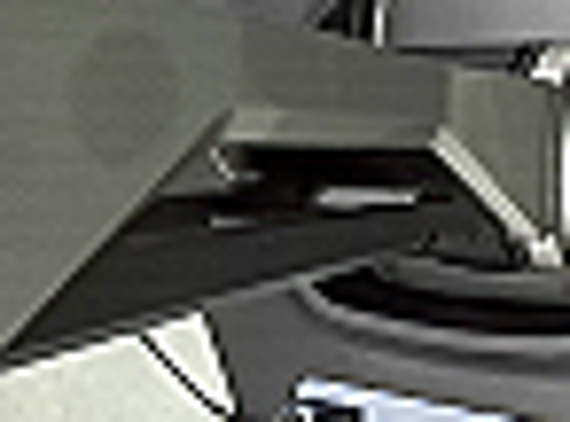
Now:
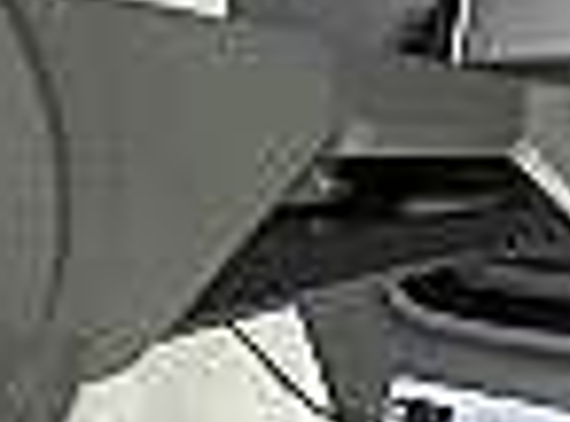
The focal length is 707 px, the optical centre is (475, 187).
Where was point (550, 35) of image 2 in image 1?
[477, 20]
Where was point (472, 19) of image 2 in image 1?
[394, 1]
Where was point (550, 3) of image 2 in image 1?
out of view
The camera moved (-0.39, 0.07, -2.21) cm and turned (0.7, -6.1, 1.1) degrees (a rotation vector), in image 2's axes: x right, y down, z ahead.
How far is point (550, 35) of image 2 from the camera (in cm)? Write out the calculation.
Match in image 1: (477, 20)
Lens distortion: small
With the camera's turn undone = (477, 20) rotated by (-0.7, 6.1, -1.1) degrees = (549, 27)
Disparity in y = 27 - 35 = -8 px, too small to triangulate
Depth by eye ≈ 49.5 cm
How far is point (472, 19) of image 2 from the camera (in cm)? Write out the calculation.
Match in image 1: (394, 1)
Lens distortion: small
With the camera's turn undone = (394, 1) rotated by (-0.7, 6.1, -1.1) degrees = (466, 12)
Disparity in y = 12 - 19 = -7 px, too small to triangulate
Depth by eye ≈ 53.6 cm
